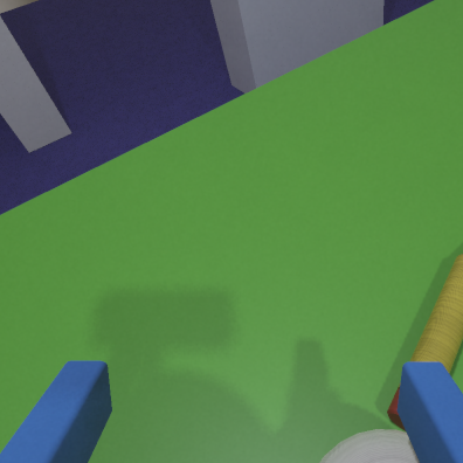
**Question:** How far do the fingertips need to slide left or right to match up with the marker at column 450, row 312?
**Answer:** Looks like 98 millimeters right.

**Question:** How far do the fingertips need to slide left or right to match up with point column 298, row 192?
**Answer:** Looks like 32 millimeters right.

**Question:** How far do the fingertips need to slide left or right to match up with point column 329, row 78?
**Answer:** Looks like 76 millimeters right.

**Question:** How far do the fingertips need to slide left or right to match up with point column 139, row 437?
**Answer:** Looks like 61 millimeters left.

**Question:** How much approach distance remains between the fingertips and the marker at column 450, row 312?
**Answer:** About 82 millimeters along the axis.

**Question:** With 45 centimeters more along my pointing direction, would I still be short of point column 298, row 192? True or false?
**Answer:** False.

